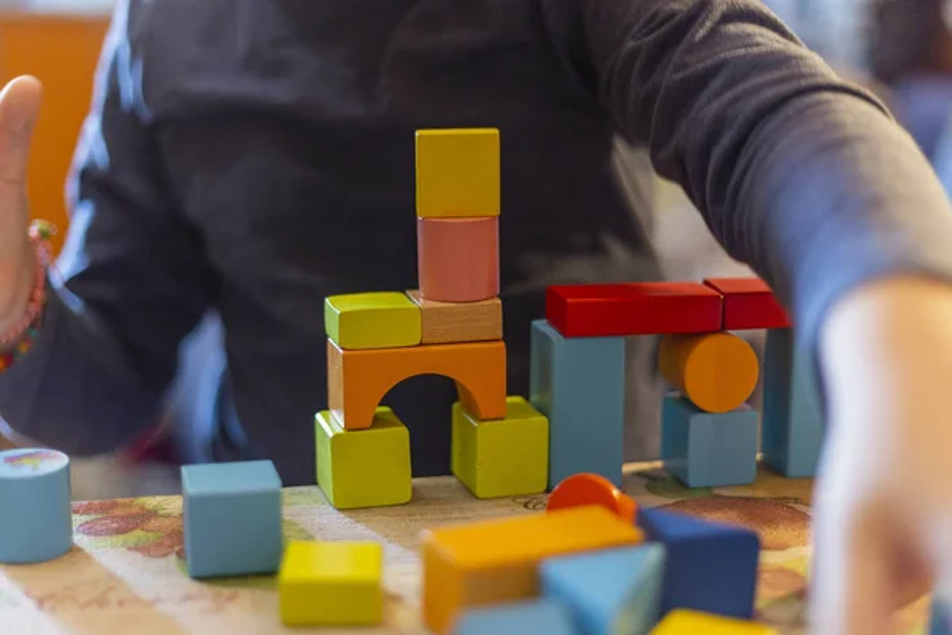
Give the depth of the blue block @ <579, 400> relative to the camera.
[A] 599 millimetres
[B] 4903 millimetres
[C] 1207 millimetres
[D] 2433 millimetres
[A] 599 millimetres
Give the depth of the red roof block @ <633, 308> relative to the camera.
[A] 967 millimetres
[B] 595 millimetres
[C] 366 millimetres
[B] 595 millimetres
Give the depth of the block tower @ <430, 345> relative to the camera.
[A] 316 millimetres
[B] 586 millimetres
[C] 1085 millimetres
[B] 586 millimetres
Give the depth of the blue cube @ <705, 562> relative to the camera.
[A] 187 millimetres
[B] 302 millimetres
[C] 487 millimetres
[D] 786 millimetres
[C] 487 millimetres
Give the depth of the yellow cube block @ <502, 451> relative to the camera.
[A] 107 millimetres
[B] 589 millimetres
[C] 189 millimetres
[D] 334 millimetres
[B] 589 millimetres
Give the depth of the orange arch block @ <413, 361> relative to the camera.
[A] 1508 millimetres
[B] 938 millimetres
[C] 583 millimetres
[C] 583 millimetres
